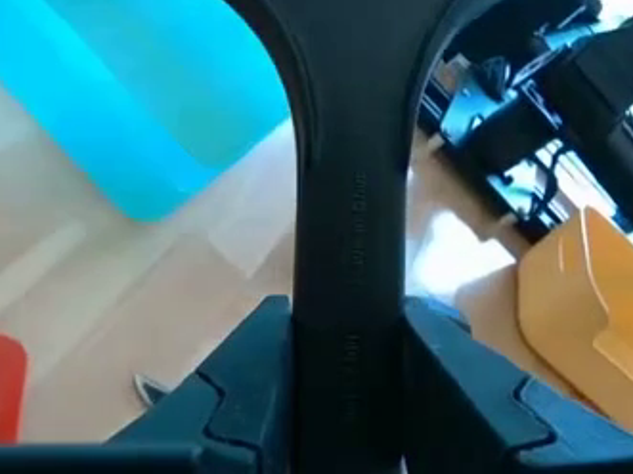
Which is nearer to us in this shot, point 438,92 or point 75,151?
point 75,151

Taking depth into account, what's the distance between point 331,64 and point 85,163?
roughly 25.3 cm

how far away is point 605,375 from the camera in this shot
roughly 51.4 cm

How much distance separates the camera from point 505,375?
roughly 7.7 cm

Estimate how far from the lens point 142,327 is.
roughly 29.9 cm

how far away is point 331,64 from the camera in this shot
roughly 9.5 cm

